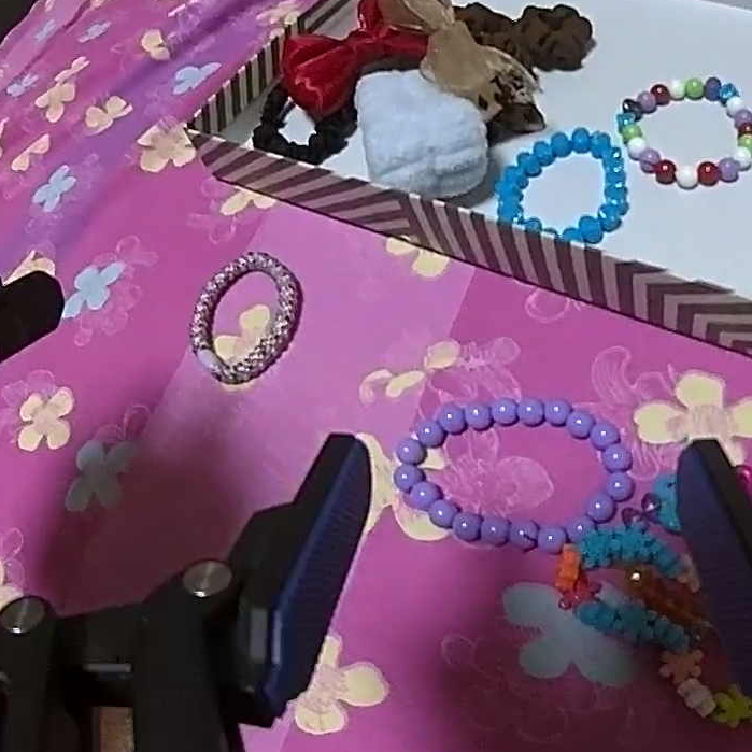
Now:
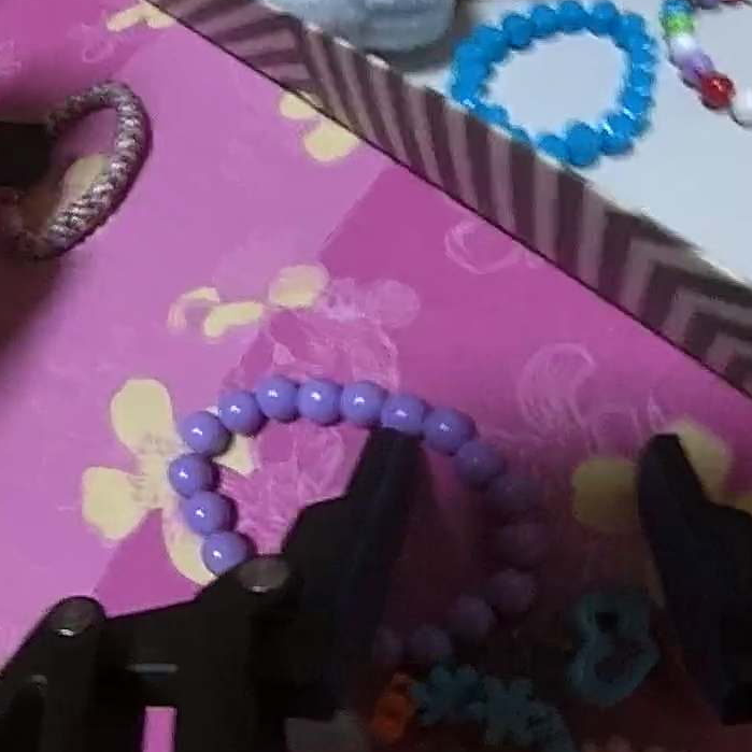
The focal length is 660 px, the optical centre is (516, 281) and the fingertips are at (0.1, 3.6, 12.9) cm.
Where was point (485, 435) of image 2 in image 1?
[579, 408]
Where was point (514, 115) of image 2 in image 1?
[545, 221]
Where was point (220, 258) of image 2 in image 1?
[384, 351]
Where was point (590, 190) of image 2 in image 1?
[603, 255]
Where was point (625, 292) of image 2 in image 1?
[636, 307]
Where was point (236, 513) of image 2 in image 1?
[441, 492]
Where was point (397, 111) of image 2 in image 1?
[480, 237]
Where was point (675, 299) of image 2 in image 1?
[665, 302]
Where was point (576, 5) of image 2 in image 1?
[561, 136]
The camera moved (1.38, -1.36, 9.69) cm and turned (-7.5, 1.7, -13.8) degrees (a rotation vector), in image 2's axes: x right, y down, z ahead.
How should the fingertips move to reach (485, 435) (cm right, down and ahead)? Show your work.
Same point in image 1: (579, 408)
Lens distortion: small
Corrected for the turn = (579, 408) rotated by (7.5, -1.7, 13.8) degrees = (537, 330)
Disparity in y = 330 - 435 = -105 px
Pixels from centre = 330 - 281 = 49 px
Depth = (focal length * move down - pixels from centre * move ahead) / disparity = (660 * (-1.36) - 49 * 9.69) / (-105) = (-897.6 - 474.81) / (-105) = -1372.41 / (-105) = 13.1 cm
Right of the camera = (x - centre x) * depth / focal length = (485 - 516) * 13.1 / 660 = -0.6 cm
Down from the camera = (y - centre y) * depth / focal length = (435 - 281) * 13.1 / 660 = 3.1 cm
From the fingertips = (right, down, depth) - fingertips = (-0.6, 3.1, 13.1) - (0.1, 3.6, 12.9) = (-0.7, -0.5, 0.2) cm
Between the fingers? yes
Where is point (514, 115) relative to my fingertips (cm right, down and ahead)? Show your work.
Same point in image 1: (545, 221)
Lens distortion: small
Corrected for the turn = (545, 221) rotated by (7.5, -1.7, 13.8) degrees = (550, 140)
Disparity in x = 550 - 514 = 36 px
Pixels from centre = 550 - 516 = 34 px
Depth = (focal length * move right - pixels from centre * move ahead) / disparity = (660 * 1.38 - 34 * 9.69) / 36 = (910.8 - 329.46) / 36 = 581.34 / 36 = 16.1 cm
Right of the camera = (x - centre x) * depth / focal length = (514 - 516) * 16.1 / 660 = 0.0 cm
Down from the camera = (y - centre y) * depth / focal length = (115 - 281) * 16.1 / 660 = -4.0 cm
From the fingertips = (right, down, depth) - fingertips = (0.0, -4.0, 16.1) - (0.1, 3.6, 12.9) = (-0.1, -7.6, 3.2) cm
Between the fingers? no
